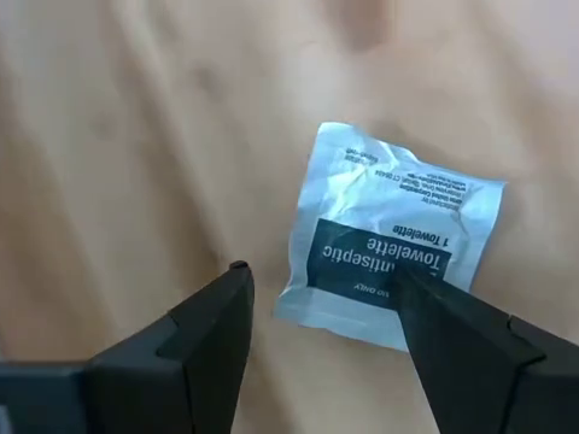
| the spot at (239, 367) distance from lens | 8cm |
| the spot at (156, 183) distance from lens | 10cm |
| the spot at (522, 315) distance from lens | 9cm |
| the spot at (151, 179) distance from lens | 10cm |
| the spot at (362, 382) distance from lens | 9cm |
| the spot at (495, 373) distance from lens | 6cm |
